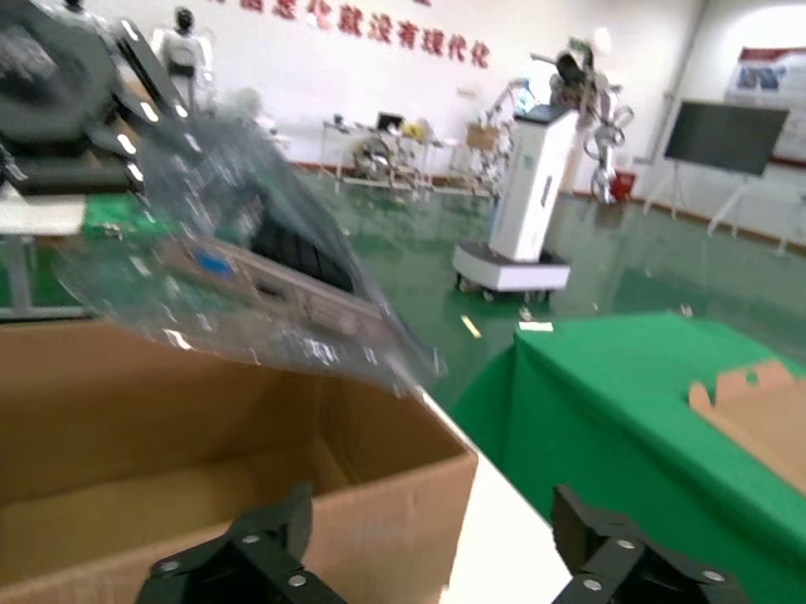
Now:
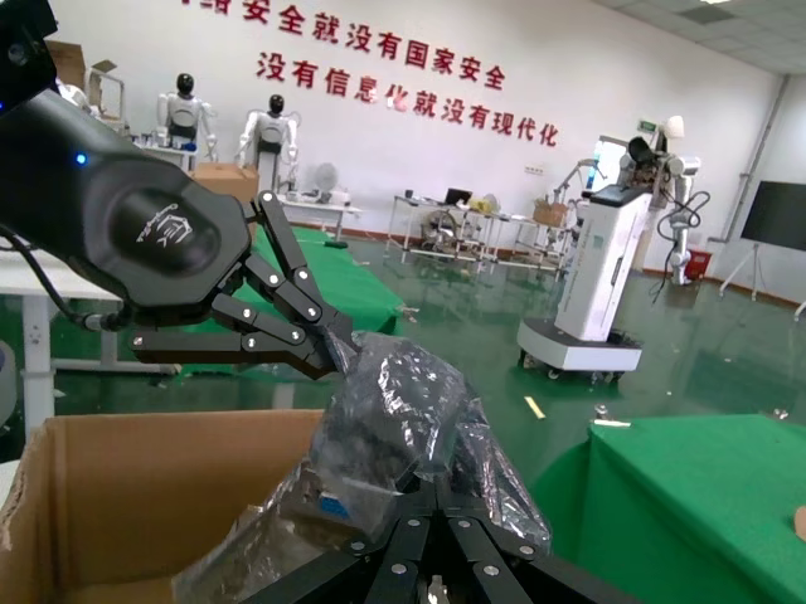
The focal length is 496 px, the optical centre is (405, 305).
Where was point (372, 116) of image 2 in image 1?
[293, 34]
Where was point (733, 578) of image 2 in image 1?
[635, 447]
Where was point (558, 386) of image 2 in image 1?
[493, 307]
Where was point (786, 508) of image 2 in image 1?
[682, 386]
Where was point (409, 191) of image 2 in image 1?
[339, 117]
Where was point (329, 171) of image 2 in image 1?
[251, 97]
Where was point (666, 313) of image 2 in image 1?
[595, 234]
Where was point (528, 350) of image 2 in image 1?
[463, 273]
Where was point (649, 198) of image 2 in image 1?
[576, 116]
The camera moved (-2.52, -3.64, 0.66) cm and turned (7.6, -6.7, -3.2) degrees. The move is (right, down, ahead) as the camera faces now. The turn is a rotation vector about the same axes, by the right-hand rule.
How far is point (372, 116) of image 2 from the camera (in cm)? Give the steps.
Same point in image 1: (293, 34)
Lens distortion: small
With the camera's turn undone = (293, 34) rotated by (-7.6, 6.7, 3.2) degrees = (370, 114)
Disparity in x = 370 - 372 = -2 px, too small to triangulate
Depth ~ 504.8 cm
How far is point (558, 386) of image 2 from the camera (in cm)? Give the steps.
Same point in image 1: (493, 307)
Lens distortion: small
With the camera's turn undone = (493, 307) rotated by (-7.6, 6.7, 3.2) degrees = (554, 381)
Disparity in y = 381 - 386 = -5 px, too small to triangulate
Depth ~ 287.2 cm
